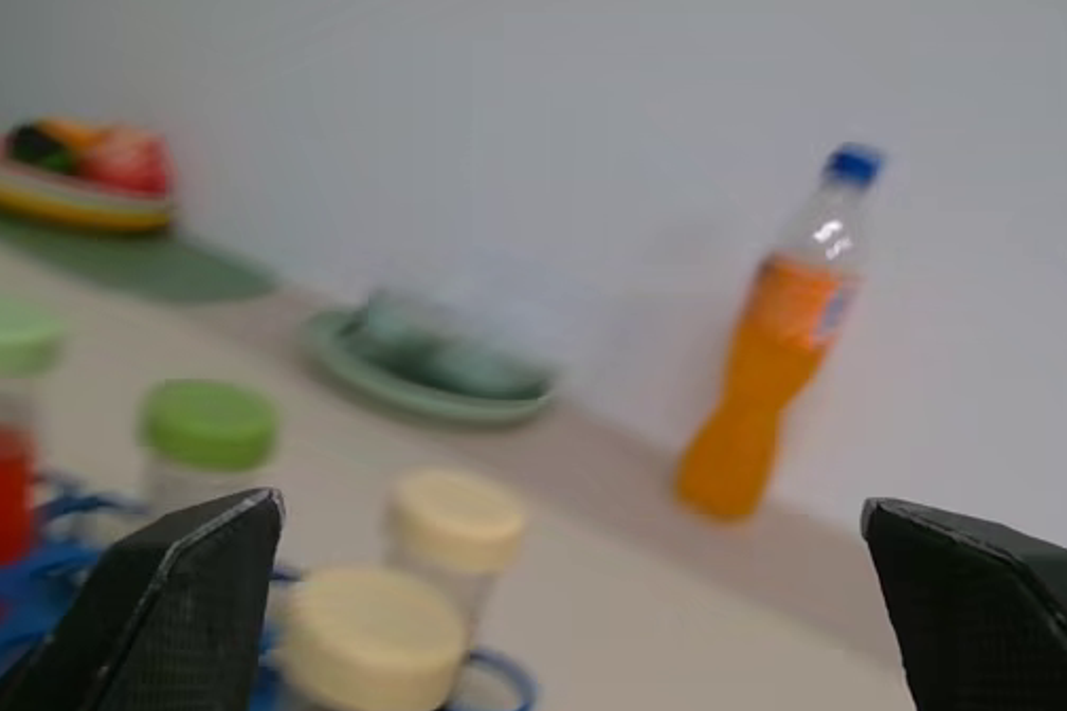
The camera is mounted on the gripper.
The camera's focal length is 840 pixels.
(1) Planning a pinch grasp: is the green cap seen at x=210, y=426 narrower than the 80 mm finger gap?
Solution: yes
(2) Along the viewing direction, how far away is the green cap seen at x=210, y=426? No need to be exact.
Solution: That's 8 in.
